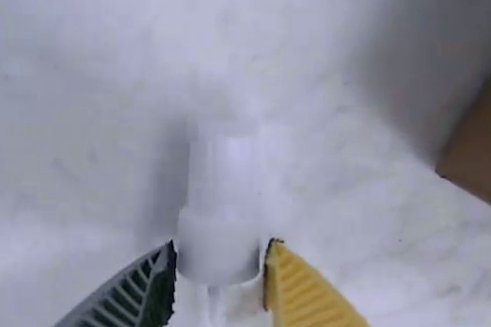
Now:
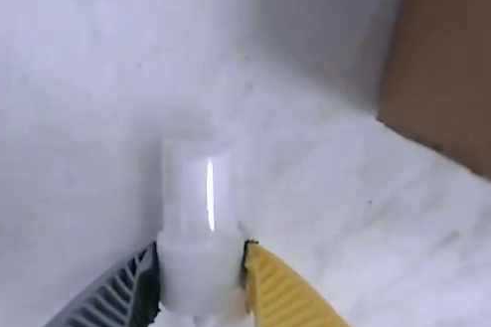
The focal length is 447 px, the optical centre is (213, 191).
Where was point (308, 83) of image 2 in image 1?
[388, 121]
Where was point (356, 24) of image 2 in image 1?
[444, 85]
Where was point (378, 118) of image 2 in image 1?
[435, 169]
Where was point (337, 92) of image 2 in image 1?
[408, 137]
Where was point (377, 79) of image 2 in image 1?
[444, 136]
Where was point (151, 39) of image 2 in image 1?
[271, 37]
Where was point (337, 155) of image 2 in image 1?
[388, 190]
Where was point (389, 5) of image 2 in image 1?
[475, 79]
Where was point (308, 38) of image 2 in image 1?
[402, 83]
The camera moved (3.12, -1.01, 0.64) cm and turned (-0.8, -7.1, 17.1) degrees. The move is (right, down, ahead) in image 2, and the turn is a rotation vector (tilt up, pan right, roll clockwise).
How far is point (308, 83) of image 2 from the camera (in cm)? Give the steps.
Match in image 1: (388, 121)
Lens distortion: small
With the camera's turn undone = (388, 121) rotated by (0.8, 7.1, -17.1) degrees = (424, 51)
Shift in x = 424 - 308 = 116 px
Pixels from centre = 424 - 213 = 211 px
Depth = (focal length × move right - pixels from centre × move ahead) / shift = (447 × 3.12 - 211 × 0.64) / 116 = (1394.64 - 135.04) / 116 = 1259.6 / 116 = 10.9 cm
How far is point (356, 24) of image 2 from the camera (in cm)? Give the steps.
Match in image 1: (444, 85)
Lens distortion: small
With the camera's turn undone = (444, 85) rotated by (0.8, 7.1, -17.1) degrees = (473, -6)
Shift in x = 473 - 356 = 117 px
Pixels from centre = 473 - 213 = 260 px
Depth = (focal length × move right - pixels from centre × move ahead) / shift = (447 × 3.12 - 260 × 0.64) / 117 = (1394.64 - 166.4) / 117 = 1228.24 / 117 = 10.5 cm
